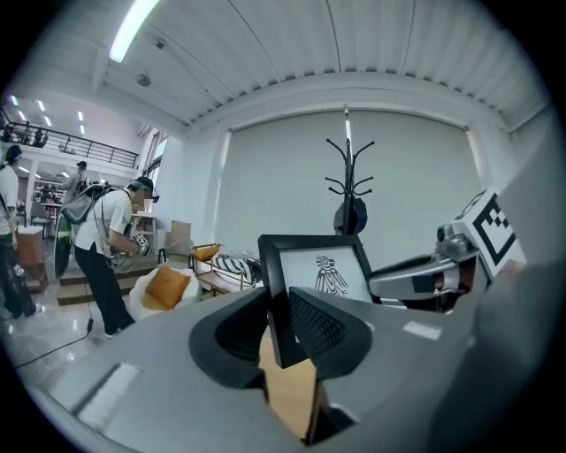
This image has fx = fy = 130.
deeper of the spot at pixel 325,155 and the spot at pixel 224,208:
The spot at pixel 224,208
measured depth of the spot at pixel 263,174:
162 centimetres
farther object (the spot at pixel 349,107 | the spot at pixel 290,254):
The spot at pixel 349,107
